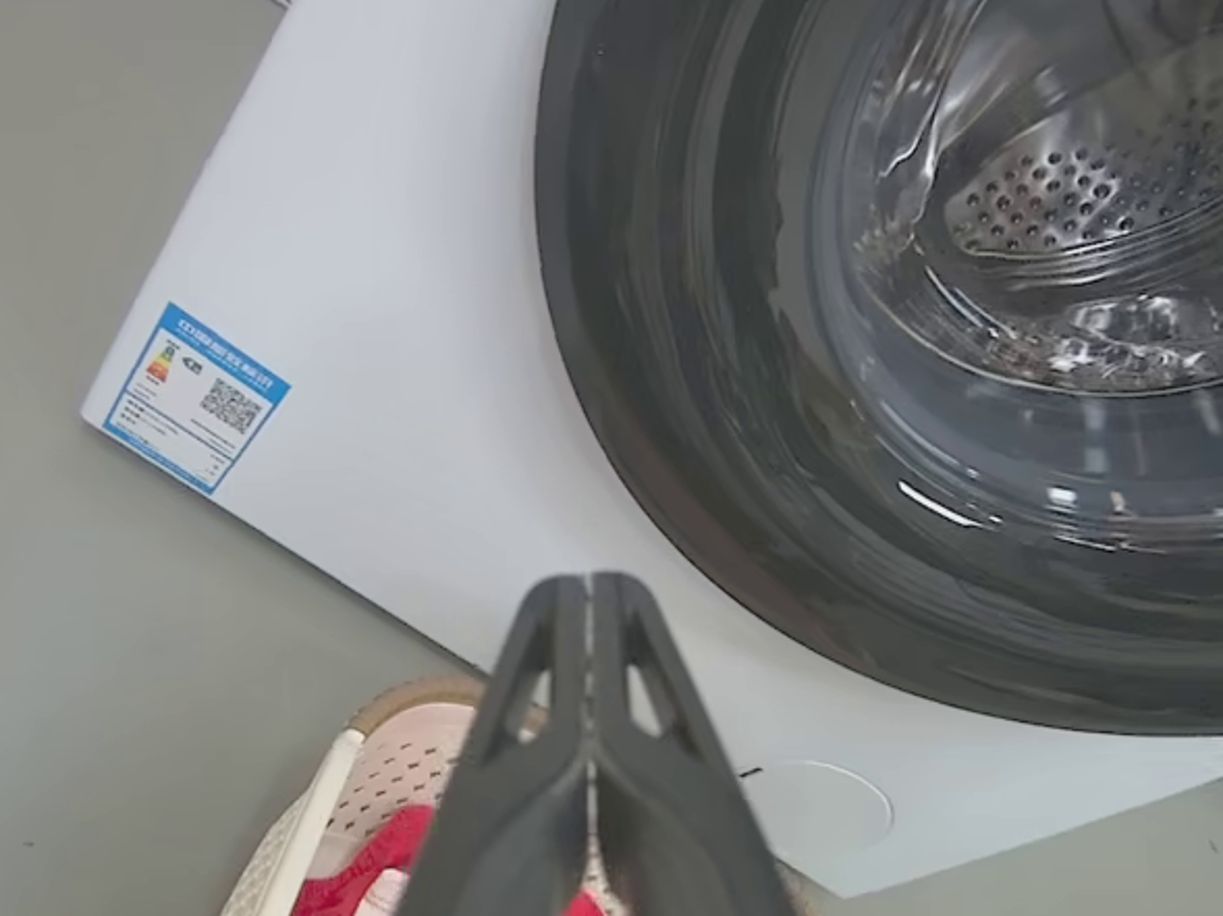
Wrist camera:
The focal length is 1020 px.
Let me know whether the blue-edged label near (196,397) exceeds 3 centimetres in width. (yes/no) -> yes
